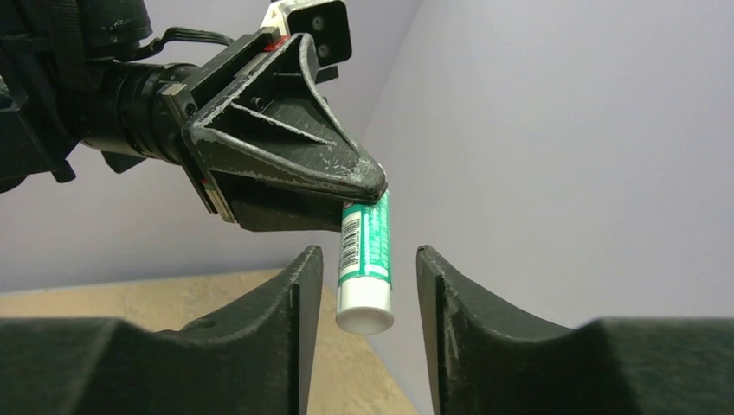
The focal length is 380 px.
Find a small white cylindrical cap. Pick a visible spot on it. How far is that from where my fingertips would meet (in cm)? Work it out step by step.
Where the fingertips would meet: pixel (369, 279), depth ≈ 14.8 cm
Small white cylindrical cap: pixel (365, 319), depth ≈ 12.4 cm
Ahead = object depth - fingertip depth = 12.4 - 14.8 = -2.4 cm
Right of the fingertips ≈ -0.1 cm
Down from the fingertips ≈ 0.9 cm
Total distance = sqrt(ahead^2 + right^2 + down^2) = sqrt((-2.4)^2 + (-0.1)^2 + 0.9^2) = 2.6 cm
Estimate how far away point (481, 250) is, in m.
0.64
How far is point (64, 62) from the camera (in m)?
0.19
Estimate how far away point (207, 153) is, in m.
0.16
